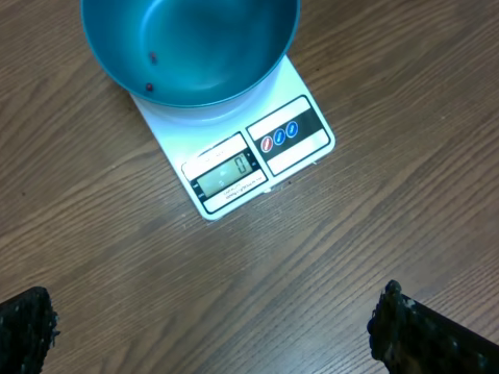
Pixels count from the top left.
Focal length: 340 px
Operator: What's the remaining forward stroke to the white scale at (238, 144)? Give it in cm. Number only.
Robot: 24.5
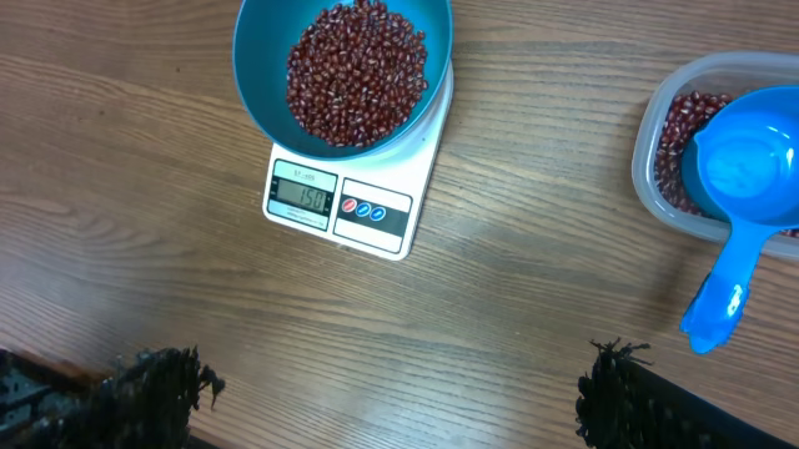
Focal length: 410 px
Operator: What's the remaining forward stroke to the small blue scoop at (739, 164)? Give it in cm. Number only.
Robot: 20.6
